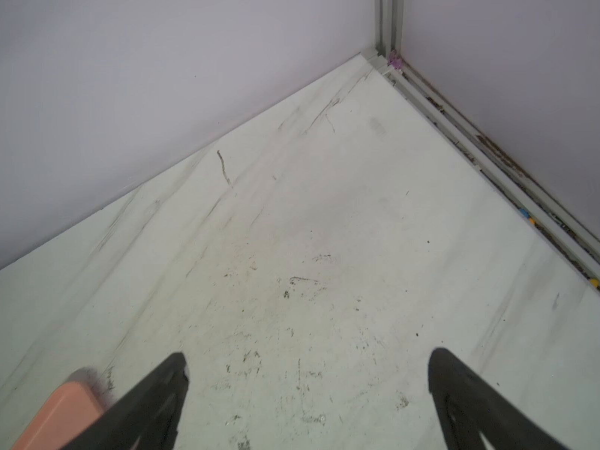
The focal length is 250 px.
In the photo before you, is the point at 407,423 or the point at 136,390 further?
the point at 407,423

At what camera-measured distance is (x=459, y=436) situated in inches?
3.12

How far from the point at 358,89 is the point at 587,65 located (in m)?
0.246

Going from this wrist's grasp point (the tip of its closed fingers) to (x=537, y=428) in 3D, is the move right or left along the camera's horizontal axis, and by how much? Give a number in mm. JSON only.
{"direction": "right", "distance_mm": 53}

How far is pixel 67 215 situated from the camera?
441 millimetres

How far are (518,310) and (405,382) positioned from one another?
4.78 inches

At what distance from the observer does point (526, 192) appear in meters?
0.279

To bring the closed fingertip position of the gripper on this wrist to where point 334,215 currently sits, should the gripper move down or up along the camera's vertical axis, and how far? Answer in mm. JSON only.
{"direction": "up", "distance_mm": 60}

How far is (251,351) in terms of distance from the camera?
28.1 centimetres

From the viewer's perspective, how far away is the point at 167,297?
0.336 metres

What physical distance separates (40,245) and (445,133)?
2.236 ft

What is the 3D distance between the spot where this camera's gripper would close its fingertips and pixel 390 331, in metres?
0.185

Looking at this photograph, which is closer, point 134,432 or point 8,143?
point 134,432

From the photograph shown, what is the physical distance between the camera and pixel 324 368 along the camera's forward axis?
0.839ft

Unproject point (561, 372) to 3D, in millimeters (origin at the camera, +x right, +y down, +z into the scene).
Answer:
(218, 115, 207)

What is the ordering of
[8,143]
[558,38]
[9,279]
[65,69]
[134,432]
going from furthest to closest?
1. [9,279]
2. [8,143]
3. [65,69]
4. [558,38]
5. [134,432]

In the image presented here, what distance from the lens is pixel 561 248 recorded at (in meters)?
0.246

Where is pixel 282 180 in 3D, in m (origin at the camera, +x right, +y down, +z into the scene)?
(-0.025, -0.059, 0.356)

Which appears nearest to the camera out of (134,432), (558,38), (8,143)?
(134,432)

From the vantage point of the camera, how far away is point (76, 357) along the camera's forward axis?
338 mm

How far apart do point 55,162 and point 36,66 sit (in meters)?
0.130

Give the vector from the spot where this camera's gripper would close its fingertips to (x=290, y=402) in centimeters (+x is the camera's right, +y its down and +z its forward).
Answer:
(-1.2, 11.5, 15.7)

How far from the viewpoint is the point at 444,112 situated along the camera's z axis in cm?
34.4

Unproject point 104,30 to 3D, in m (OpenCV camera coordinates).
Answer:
(-0.223, -0.207, 0.287)

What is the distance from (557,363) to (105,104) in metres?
0.561

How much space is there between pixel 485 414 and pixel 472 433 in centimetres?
1.6
